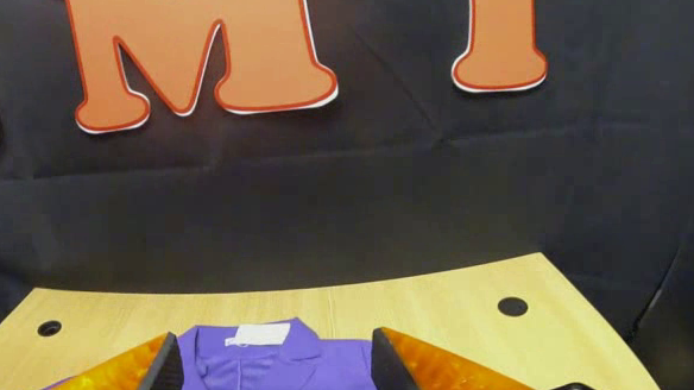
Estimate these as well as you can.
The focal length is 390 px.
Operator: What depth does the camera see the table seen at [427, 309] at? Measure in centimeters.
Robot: The camera is 60.5 cm from the table seen at [427, 309].
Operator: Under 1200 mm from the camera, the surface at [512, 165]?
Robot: yes
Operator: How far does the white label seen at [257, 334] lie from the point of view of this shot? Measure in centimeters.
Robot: Roughly 53.6 cm from the viewpoint.
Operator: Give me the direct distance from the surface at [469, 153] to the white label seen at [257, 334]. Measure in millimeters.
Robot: Roughly 436 mm in a straight line.
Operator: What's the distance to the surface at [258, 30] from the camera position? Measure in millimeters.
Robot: The camera is 379 mm from the surface at [258, 30].
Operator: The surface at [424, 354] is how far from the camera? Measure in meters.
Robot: It's roughly 0.129 m from the lens.
